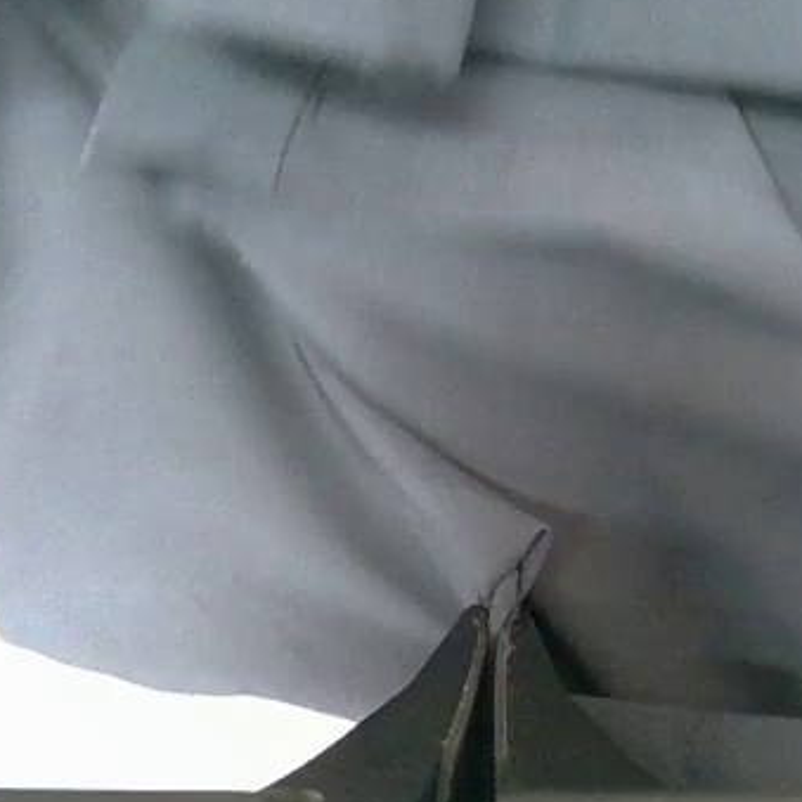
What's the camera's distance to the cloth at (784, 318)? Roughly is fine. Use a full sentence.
The range from the camera to the cloth is 150 mm.
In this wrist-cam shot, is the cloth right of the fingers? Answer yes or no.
Yes
